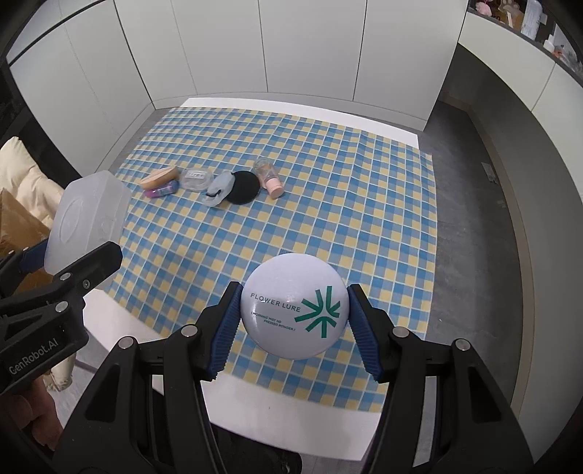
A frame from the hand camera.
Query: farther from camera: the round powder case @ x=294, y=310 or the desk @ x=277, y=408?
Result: That's the desk.
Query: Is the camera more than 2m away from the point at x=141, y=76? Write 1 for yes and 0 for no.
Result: 0
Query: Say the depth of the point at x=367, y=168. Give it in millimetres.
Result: Around 330mm.
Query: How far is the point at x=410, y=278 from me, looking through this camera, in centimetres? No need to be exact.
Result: Its depth is about 25cm.
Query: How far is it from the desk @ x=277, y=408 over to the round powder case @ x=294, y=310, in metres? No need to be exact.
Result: Around 0.18m.
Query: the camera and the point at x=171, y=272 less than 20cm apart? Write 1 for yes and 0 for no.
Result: 0
